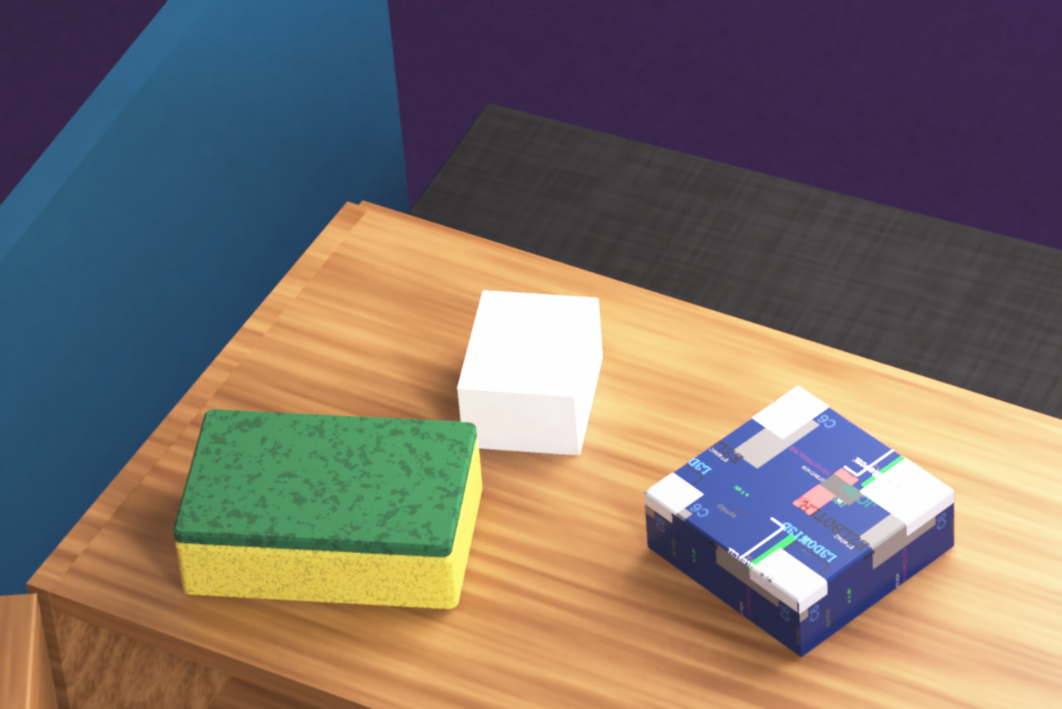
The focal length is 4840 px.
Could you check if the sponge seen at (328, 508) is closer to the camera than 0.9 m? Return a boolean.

False

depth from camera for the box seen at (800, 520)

Roughly 1.66 m.

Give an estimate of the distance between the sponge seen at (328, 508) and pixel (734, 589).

Around 0.14 m.

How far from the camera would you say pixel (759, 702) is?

Estimated at 1.64 m.

